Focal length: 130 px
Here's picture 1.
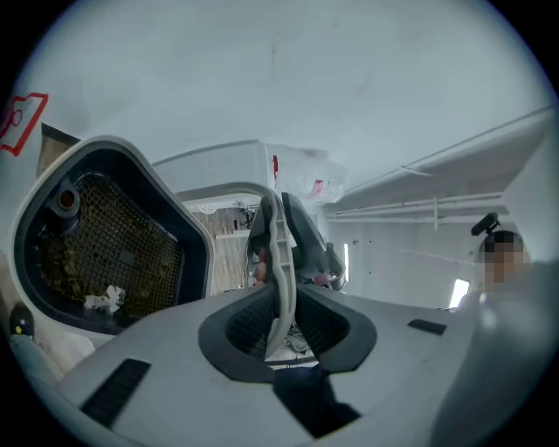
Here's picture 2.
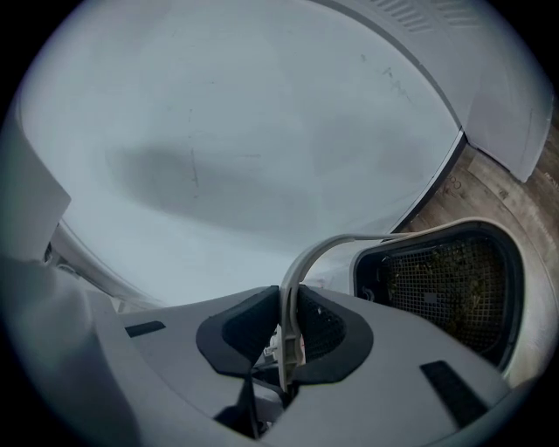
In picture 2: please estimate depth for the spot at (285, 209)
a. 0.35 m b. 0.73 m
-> a.
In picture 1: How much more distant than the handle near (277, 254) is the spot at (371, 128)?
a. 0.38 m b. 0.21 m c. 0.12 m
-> a.
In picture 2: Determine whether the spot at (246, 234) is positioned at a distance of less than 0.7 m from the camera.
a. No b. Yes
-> b.
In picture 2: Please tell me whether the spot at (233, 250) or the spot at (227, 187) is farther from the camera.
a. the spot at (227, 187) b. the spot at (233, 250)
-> b.
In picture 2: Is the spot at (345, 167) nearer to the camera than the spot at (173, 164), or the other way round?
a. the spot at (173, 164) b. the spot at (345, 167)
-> a.
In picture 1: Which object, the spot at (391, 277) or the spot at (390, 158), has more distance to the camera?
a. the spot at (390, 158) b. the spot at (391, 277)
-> b.
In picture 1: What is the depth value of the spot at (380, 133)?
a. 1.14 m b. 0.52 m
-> b.
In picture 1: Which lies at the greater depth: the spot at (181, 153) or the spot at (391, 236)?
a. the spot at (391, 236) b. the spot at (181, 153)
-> a.
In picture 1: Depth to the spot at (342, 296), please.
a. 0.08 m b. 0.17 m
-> a.
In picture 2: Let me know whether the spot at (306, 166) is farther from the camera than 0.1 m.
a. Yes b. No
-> a.
